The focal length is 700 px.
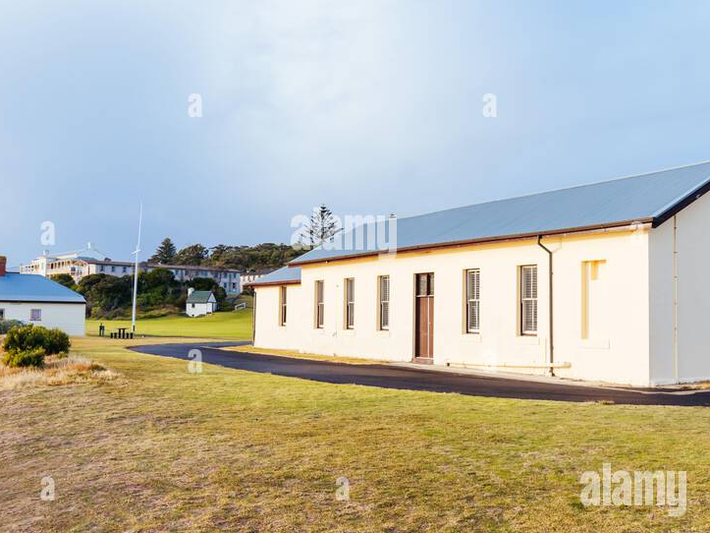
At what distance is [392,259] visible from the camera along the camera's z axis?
2432 cm

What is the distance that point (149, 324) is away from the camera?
62210 mm

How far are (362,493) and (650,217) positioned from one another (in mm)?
12146

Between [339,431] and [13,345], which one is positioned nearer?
[339,431]

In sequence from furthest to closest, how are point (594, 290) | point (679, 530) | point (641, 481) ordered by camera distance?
point (594, 290)
point (641, 481)
point (679, 530)

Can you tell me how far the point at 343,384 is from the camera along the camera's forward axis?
15.2m

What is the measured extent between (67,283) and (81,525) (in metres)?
73.0

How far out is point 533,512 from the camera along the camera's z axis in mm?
5852

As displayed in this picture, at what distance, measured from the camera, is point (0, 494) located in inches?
282

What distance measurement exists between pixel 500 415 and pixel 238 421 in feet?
12.7

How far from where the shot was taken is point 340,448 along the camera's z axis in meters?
8.20

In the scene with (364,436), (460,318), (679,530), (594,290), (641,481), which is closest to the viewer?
(679,530)

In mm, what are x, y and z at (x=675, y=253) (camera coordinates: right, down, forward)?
(7575, -301, 16824)

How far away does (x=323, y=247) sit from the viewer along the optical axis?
29.1m

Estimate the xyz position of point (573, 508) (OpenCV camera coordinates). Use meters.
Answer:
(1.85, 2.06, 5.97)

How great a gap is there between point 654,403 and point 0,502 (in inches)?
415

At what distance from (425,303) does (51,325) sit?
30.1 meters

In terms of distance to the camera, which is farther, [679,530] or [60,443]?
[60,443]

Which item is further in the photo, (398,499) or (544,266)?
(544,266)

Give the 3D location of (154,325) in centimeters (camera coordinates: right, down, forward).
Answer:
(-1704, 509, 5948)

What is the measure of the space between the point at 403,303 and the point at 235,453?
630 inches

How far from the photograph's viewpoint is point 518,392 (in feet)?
46.1

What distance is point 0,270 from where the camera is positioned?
44821 mm
